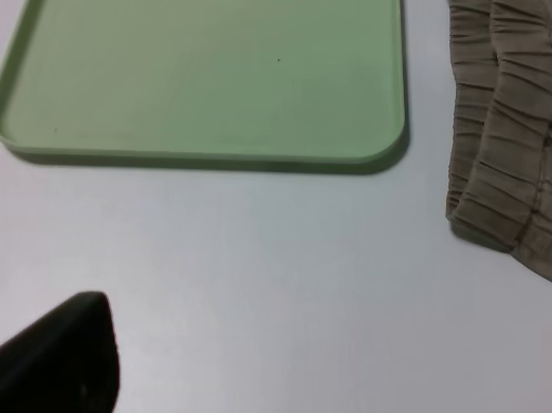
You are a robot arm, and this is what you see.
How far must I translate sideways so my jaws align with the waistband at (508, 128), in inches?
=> 3.9 in to the right.
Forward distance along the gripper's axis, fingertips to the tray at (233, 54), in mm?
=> 334 mm.
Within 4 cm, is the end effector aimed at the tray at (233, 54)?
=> No.
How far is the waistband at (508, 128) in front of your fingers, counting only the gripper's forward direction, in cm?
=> 27.1 cm.
